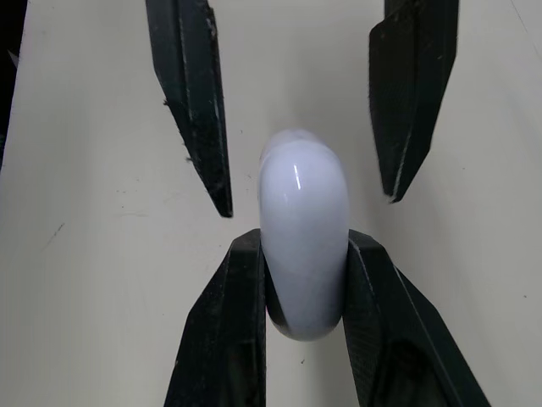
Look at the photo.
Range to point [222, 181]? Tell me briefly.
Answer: Approximately 7.7 centimetres.
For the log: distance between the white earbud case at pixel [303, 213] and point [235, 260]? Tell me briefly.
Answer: I'd say 1.8 centimetres.
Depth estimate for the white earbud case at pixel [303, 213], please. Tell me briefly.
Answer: Depth: 6.8 centimetres.
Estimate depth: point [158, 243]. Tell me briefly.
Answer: 19.4 centimetres or so.
